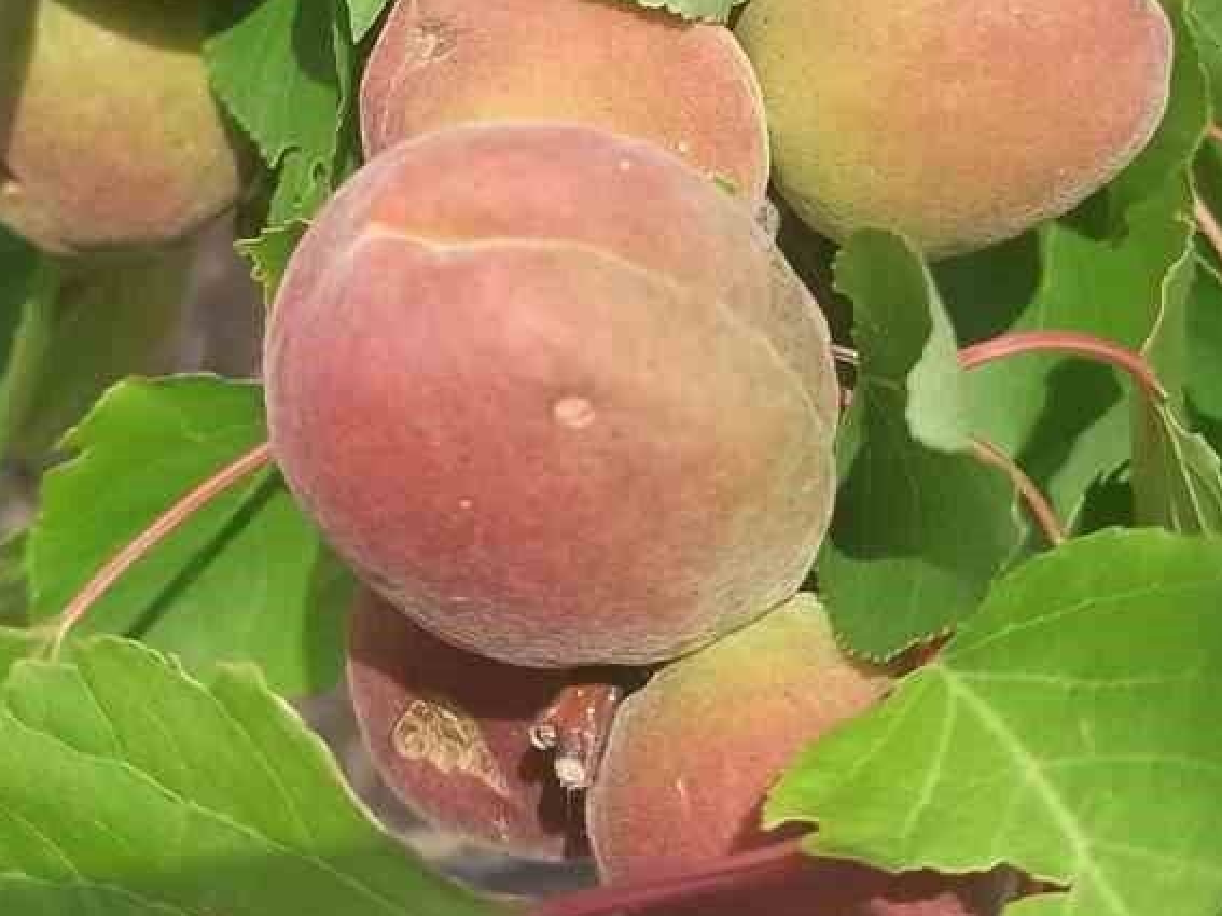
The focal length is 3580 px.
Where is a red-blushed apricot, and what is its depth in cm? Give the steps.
Position in the image: (550, 391)
Opposite edges: (309, 233), (807, 557)
Apparent size = √((807 − 309)² + (557 − 233)²) = 594 px
Actual size ≈ 4.8 cm
Distance from the camera = focal length × actual size / apparent size = 3580 × 4.8 / 594 = 28.9 cm
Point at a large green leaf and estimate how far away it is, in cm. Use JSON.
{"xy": [1093, 774], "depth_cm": 29.3}
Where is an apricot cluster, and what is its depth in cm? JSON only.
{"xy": [671, 395], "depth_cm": 28.6}
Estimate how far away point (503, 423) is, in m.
0.284
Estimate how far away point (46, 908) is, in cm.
30.7
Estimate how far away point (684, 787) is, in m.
0.304
